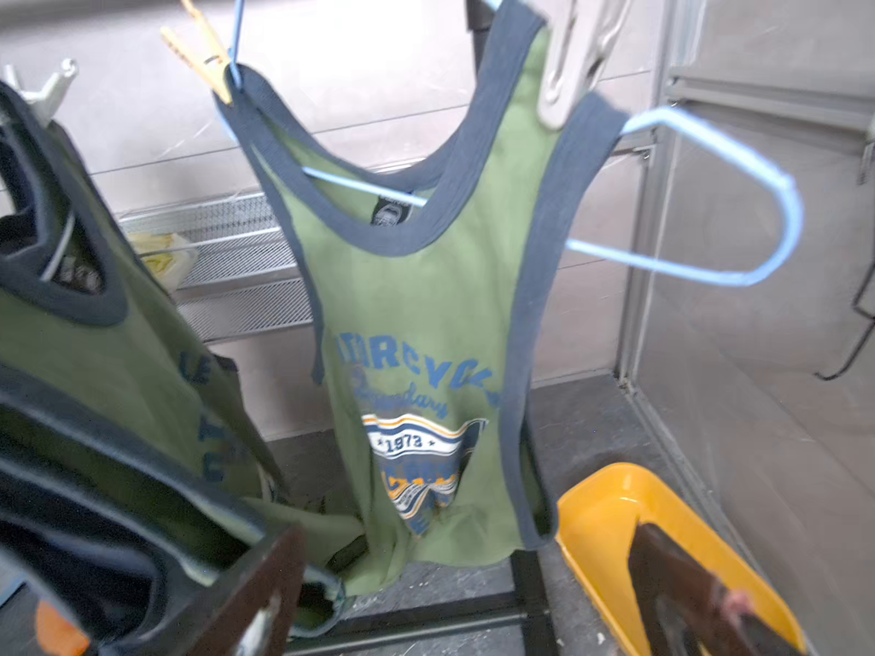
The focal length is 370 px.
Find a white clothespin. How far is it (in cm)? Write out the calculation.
Position in the image: (584, 37)
Endpoints: (549, 45), (603, 69)
Apparent size = √((603 - 549)² + (69 - 45)²) = 59 px
Physical size ≈ 2.1 cm
Distance = focal length · physical size / apparent size = 370 · 2.1 / 59 = 13.2 cm
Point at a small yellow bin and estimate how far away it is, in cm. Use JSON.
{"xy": [620, 497], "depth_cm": 55.1}
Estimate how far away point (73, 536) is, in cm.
22.5
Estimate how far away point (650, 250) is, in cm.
61.5
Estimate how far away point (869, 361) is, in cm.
33.0
